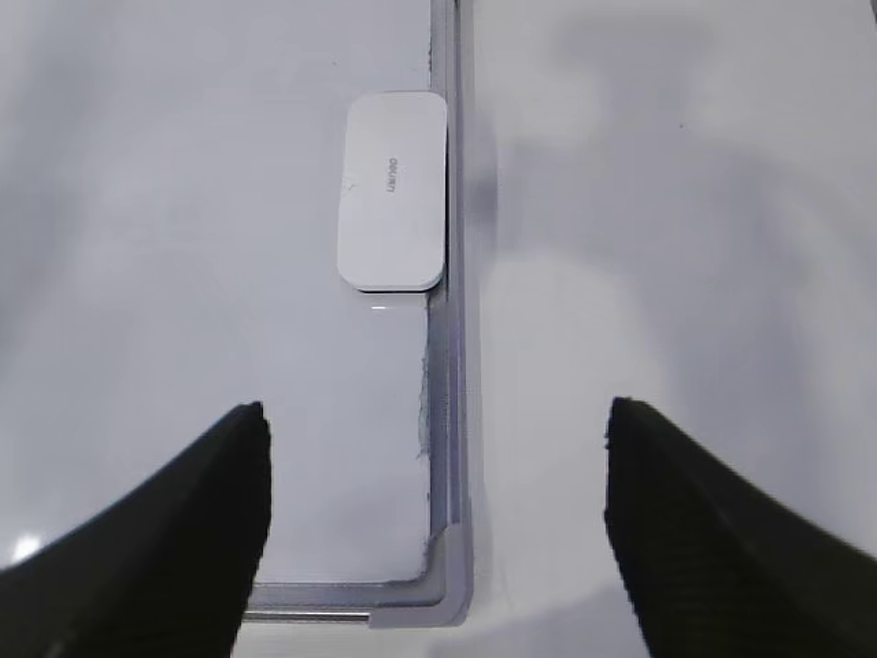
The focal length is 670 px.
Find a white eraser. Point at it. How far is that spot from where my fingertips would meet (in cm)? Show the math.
Where the fingertips would meet: pixel (435, 444), depth ≈ 12.1 cm
White eraser: pixel (391, 213), depth ≈ 38.5 cm
Forward = object depth − fingertip depth = 38.5 − 12.1 = 26.4 cm
Right of the fingertips ≈ -2.8 cm
Down from the fingertips ≈ -7.7 cm
Distance = √(forward² + right² + down²) = √(26.4² + (-2.8)² + (-7.7)²) = 27.6 cm
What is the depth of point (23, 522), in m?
0.36
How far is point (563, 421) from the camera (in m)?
0.38
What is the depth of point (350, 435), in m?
0.37
